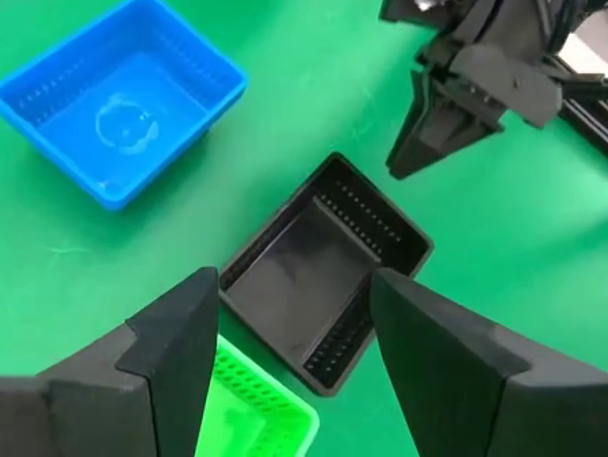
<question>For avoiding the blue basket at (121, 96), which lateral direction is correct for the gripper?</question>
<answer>right</answer>
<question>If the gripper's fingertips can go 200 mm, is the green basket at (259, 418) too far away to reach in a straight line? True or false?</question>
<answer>true</answer>
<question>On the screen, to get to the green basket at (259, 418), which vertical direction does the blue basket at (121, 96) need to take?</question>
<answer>down</answer>
